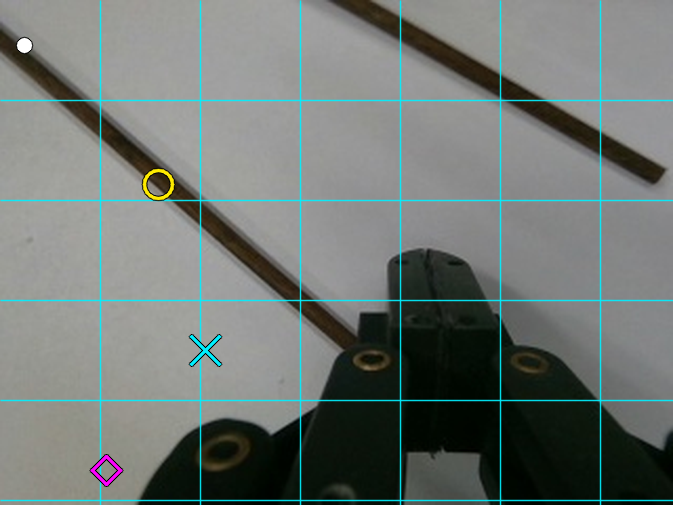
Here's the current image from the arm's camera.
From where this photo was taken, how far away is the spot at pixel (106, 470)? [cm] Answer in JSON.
{"estimate_cm": 10.6}
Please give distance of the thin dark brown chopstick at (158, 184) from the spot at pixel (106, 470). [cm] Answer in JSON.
{"estimate_cm": 7.3}
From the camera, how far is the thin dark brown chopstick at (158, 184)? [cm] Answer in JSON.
{"estimate_cm": 13.3}
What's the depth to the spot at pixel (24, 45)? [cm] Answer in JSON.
{"estimate_cm": 15.8}
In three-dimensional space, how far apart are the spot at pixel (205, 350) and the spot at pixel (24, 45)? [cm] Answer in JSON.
{"estimate_cm": 12.4}
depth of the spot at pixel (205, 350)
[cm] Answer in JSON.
{"estimate_cm": 11.3}
